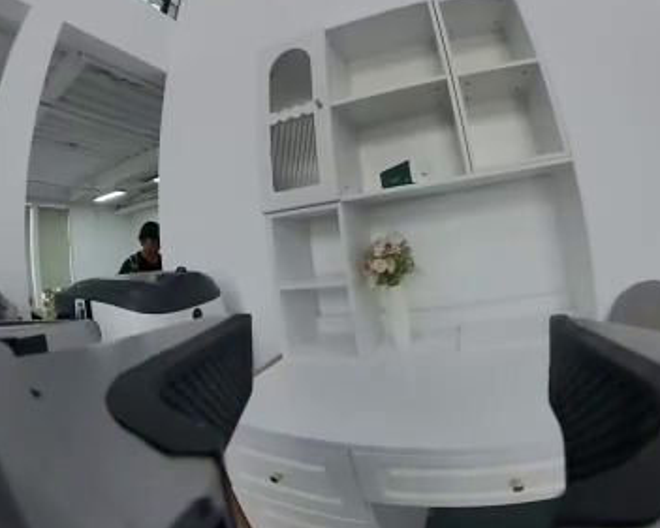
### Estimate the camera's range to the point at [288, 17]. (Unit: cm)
~110.0 cm

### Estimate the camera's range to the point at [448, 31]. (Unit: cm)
~75.6 cm

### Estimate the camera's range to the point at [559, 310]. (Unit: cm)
~80.8 cm

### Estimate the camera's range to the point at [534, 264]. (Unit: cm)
~83.5 cm

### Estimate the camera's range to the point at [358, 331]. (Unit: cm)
~89.9 cm

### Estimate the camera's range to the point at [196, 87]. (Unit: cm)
~142.0 cm

